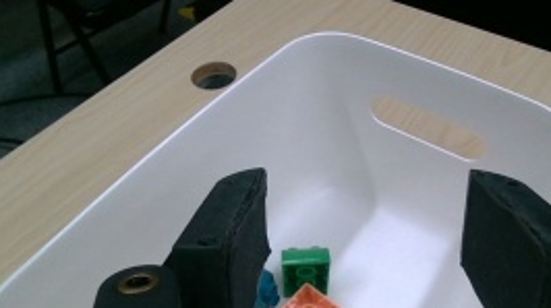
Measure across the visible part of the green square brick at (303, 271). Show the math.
True span ~ 3.1 cm
Edge pixels: (282, 271), (328, 271)
Span in the image = 328 - 282 = 46 px
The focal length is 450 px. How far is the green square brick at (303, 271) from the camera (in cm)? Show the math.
Distance from the camera = focal length * true span / span in the image = 450 * 3.1 / 46 = 30.3 cm
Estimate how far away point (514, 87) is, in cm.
48.6
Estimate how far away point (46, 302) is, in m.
0.193
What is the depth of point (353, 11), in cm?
58.1
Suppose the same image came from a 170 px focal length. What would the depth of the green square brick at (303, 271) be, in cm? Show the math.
Distance from the camera = focal length * true span / span in the image = 170 * 3.1 / 46 = 11.5 cm
